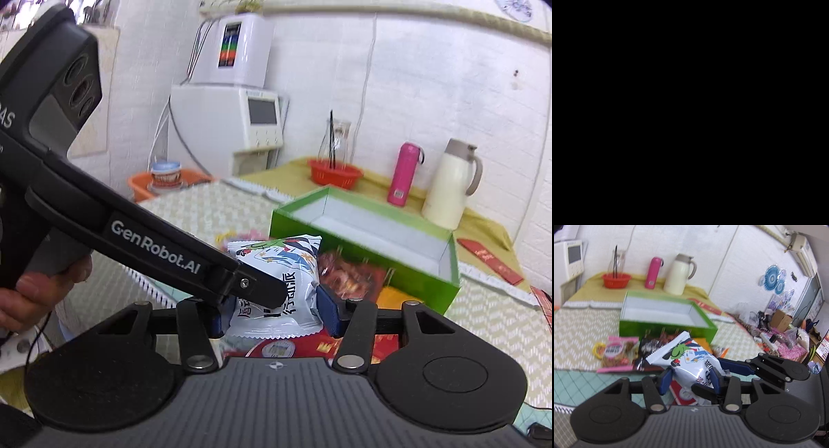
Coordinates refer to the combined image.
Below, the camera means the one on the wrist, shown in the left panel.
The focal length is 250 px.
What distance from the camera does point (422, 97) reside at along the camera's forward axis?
66.3cm

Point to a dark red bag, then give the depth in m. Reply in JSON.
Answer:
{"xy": [351, 279], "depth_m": 0.275}

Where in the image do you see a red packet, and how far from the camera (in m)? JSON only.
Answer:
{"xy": [310, 346], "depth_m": 0.202}

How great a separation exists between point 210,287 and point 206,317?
0.066 ft

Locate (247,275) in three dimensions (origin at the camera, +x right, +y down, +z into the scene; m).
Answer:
(-0.011, 0.019, 0.096)

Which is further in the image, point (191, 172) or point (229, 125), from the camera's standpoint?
point (191, 172)

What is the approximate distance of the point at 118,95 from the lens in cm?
79.4

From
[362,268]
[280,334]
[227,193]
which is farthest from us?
[227,193]

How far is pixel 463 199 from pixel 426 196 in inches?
4.79

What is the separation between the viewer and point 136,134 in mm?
949

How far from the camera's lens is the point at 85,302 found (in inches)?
8.76

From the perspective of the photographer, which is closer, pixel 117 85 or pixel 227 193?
pixel 227 193

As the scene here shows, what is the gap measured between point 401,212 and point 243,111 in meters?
0.582

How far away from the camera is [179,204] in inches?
19.94

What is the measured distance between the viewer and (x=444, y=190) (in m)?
0.624

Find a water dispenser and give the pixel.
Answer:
(236, 114)

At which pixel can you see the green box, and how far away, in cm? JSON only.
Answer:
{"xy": [362, 255], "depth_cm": 31.0}

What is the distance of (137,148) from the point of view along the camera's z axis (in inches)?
38.53

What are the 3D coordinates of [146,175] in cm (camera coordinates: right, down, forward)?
(-47.5, -17.9, 84.6)

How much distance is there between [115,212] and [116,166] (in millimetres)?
1105

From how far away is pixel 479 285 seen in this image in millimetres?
376
